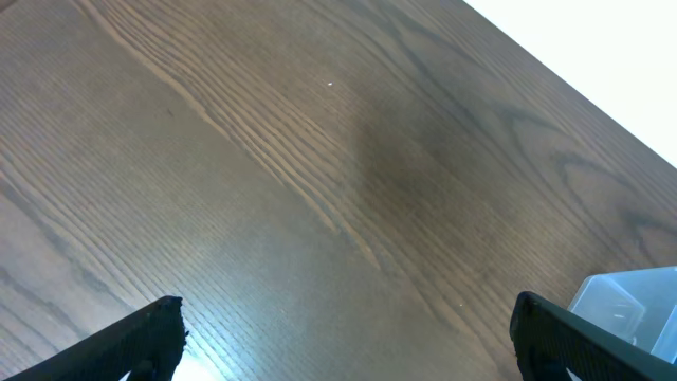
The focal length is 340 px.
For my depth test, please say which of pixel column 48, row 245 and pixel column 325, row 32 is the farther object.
pixel column 325, row 32
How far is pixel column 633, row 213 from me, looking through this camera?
16.7 in
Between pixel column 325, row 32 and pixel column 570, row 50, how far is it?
12.1 in
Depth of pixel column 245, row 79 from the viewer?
15.8 in
